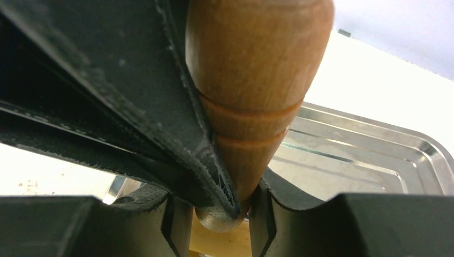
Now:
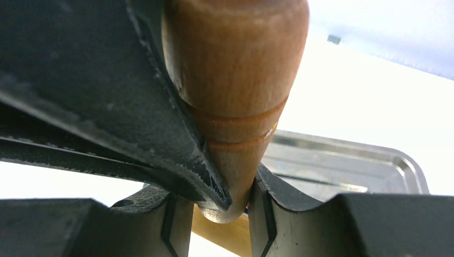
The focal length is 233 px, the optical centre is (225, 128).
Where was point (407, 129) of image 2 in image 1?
[430, 118]
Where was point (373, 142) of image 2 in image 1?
[396, 126]
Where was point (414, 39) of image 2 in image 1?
[429, 38]
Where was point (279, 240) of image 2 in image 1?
on the gripper
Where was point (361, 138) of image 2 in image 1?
[384, 121]
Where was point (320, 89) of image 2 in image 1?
[337, 71]
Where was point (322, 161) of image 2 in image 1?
[345, 138]
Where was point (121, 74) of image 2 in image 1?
moved
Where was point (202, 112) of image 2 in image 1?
moved
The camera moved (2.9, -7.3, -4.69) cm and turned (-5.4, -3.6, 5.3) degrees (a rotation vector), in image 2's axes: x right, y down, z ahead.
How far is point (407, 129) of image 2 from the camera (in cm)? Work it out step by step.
Same point in image 1: (430, 118)
Lens distortion: small
Corrected for the turn = (430, 118) rotated by (5.4, 3.6, -5.3) degrees = (457, 73)
Shift in y = 73 - 129 = -56 px
Pixels from centre = 73 - 128 = -55 px
Depth = (focal length * move down - pixels from centre * move ahead) / shift = (233 * (-7.3) - (-55) * (-4.69)) / (-56) = (-1700.9 - 257.95) / (-56) = -1958.85 / (-56) = 35.0 cm
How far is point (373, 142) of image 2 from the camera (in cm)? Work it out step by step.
Same point in image 1: (396, 126)
Lens distortion: small
Corrected for the turn = (396, 126) rotated by (5.4, 3.6, -5.3) degrees = (419, 86)
Shift in y = 86 - 142 = -56 px
Pixels from centre = 86 - 128 = -42 px
Depth = (focal length * move down - pixels from centre * move ahead) / shift = (233 * (-7.3) - (-42) * (-4.69)) / (-56) = (-1700.9 - 196.98) / (-56) = -1897.88 / (-56) = 33.9 cm
